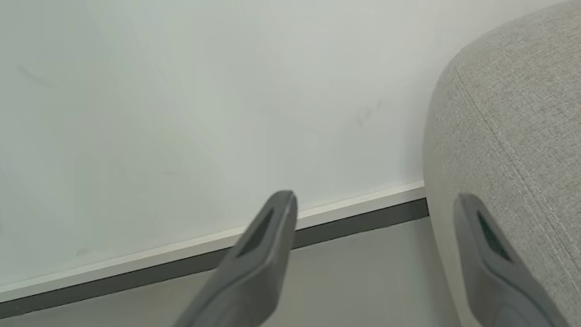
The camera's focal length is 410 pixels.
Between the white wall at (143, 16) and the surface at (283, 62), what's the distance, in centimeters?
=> 15.6 centimeters.
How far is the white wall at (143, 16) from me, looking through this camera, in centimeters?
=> 48.1 centimeters.
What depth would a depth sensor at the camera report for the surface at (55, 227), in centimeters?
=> 67.8 centimeters.
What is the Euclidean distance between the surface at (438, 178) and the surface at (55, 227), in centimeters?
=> 60.6 centimeters.
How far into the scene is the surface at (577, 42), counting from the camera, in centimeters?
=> 22.8 centimeters.
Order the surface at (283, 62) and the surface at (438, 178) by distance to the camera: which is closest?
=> The surface at (438, 178).
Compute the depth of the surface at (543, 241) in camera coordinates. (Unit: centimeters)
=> 16.4 centimeters.
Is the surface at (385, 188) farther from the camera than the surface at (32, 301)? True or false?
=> False.
